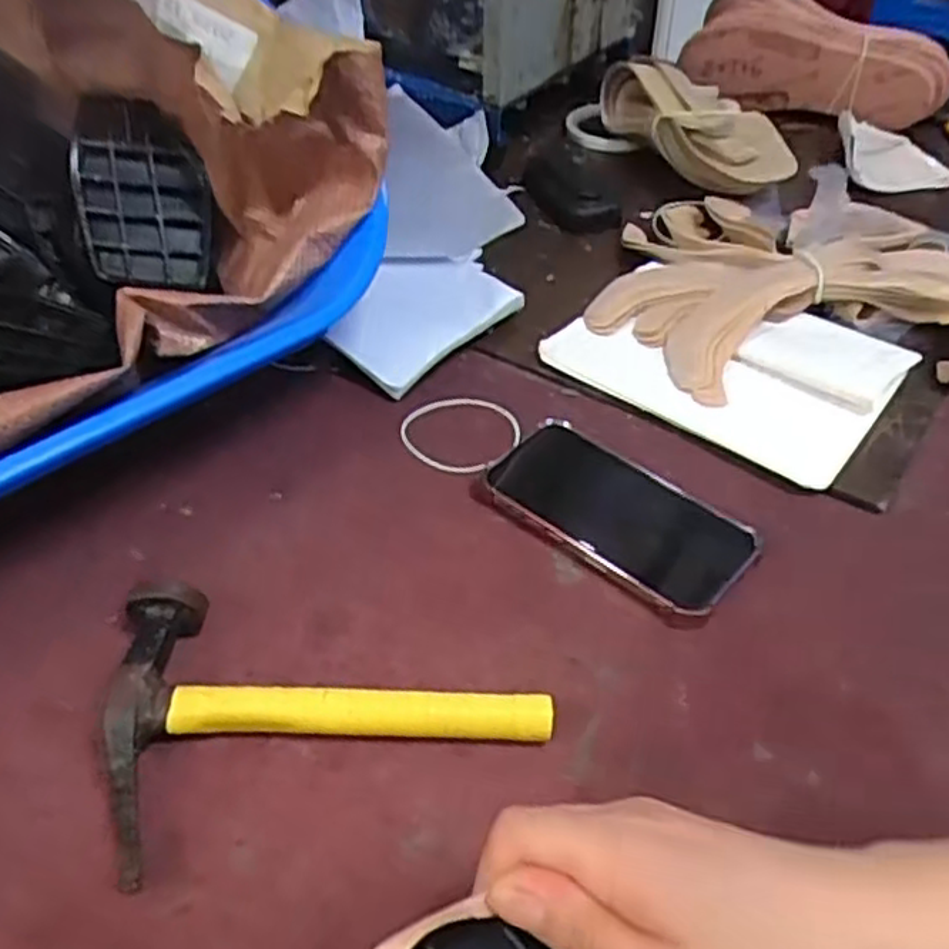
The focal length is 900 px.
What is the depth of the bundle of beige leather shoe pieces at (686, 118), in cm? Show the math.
Endpoints: (605, 73), (793, 176)
Real size ≈ 18.9 cm
Apparent size = sqrt((793 - 605)^2 + (176 - 73)^2) = 214 px
Depth = focal length * real size / apparent size = 900 * 18.9 / 214 = 79.5 cm
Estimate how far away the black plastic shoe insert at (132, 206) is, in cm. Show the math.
Endpoints: (138, 102), (139, 287)
Real size ≈ 12.0 cm
Apparent size = sqrt((139 - 138)^2 + (287 - 102)^2) = 185 px
Depth = focal length * real size / apparent size = 900 * 12.0 / 185 = 58.4 cm
